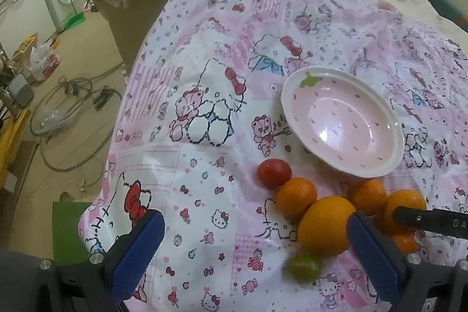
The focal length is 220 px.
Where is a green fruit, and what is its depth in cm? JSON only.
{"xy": [304, 268], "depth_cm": 17.5}
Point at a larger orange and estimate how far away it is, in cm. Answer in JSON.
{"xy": [322, 228], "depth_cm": 17.9}
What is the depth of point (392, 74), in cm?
37.8
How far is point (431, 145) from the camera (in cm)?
28.9
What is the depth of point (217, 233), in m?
0.19
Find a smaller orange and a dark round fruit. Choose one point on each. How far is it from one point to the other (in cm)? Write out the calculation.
Smaller orange: pixel (297, 195), depth ≈ 20.4 cm
Dark round fruit: pixel (273, 171), depth ≈ 22.0 cm
Offset across the image ≈ 3.1 cm
Depth offset = 22.0 - 20.4 = 1.6 cm
Total distance = sqrt(offset across the image^2 + depth offset^2) = sqrt(3.1^2 + 1.6^2) = 3.5 cm
